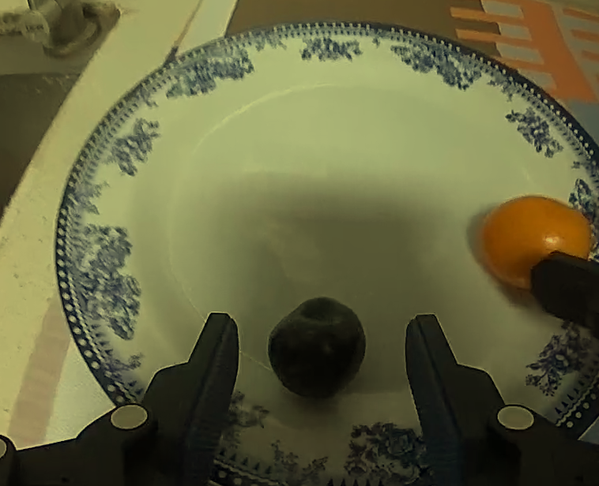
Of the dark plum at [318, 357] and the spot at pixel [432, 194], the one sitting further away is the spot at pixel [432, 194].
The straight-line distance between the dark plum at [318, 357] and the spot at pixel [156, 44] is 202 mm.
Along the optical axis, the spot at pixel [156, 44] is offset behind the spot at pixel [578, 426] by 126 mm.
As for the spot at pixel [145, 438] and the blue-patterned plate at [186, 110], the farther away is the blue-patterned plate at [186, 110].
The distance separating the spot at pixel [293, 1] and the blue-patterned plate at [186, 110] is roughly 119 mm.
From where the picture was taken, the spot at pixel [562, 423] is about 118 mm away.
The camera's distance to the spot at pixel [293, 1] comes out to 263 mm.
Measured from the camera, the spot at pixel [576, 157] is 182 mm away.
